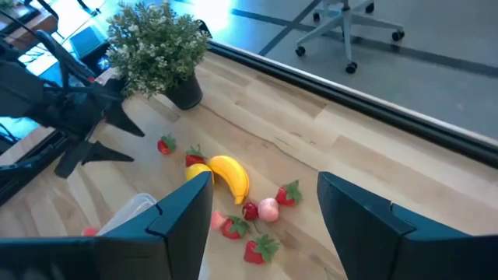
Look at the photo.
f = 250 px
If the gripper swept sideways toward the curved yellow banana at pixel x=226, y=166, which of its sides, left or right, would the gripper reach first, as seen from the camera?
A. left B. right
B
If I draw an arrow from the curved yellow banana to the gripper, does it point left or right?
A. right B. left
A
